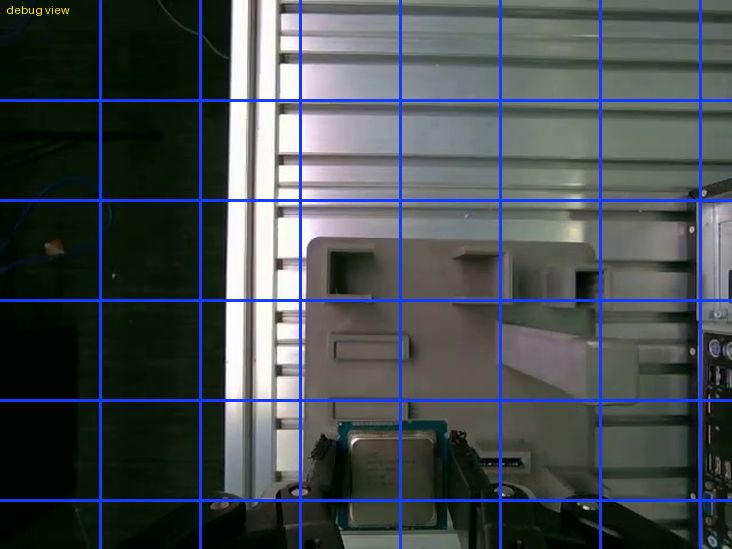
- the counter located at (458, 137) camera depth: 349 millimeters
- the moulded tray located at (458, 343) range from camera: 336 millimeters
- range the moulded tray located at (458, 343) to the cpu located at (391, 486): 199 millimeters
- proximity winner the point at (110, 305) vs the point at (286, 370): the point at (286, 370)
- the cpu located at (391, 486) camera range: 148 millimeters
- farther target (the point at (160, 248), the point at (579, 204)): the point at (160, 248)
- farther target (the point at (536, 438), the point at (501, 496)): the point at (536, 438)
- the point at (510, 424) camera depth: 336 millimeters
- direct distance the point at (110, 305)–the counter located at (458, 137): 1125 millimeters
